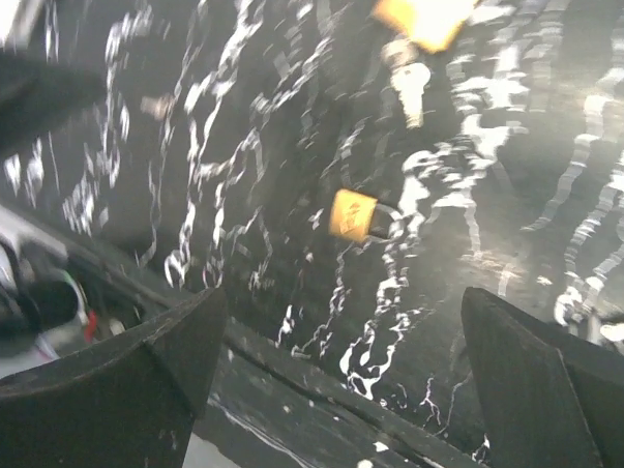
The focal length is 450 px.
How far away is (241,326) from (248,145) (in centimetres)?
17.3

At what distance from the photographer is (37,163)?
532 mm

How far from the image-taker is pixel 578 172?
283mm

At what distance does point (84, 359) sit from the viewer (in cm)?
8.9

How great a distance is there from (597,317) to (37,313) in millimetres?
514

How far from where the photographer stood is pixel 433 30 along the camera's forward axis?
308 mm

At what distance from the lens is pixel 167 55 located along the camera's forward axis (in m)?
0.42

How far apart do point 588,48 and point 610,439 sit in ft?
0.94

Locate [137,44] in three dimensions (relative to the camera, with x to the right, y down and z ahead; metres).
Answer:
(-0.162, -0.178, 0.434)

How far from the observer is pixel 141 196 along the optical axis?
18.42 inches

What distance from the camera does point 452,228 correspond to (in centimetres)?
32.9

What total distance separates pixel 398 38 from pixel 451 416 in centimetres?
29.8

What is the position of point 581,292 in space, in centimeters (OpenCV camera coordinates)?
(18.7, 4.1, 29.6)

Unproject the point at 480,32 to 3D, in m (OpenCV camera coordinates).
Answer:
(0.115, -0.137, 0.296)

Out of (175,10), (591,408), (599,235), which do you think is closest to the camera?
(591,408)

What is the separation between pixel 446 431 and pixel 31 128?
356mm

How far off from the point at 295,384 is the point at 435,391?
13.6 cm

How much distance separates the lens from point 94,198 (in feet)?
1.64

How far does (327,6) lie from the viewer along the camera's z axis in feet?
1.12

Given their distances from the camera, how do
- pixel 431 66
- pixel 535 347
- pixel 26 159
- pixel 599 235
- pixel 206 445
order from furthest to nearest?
pixel 26 159, pixel 206 445, pixel 431 66, pixel 599 235, pixel 535 347

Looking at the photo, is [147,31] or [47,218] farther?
[47,218]

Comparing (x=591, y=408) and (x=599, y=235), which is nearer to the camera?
(x=591, y=408)
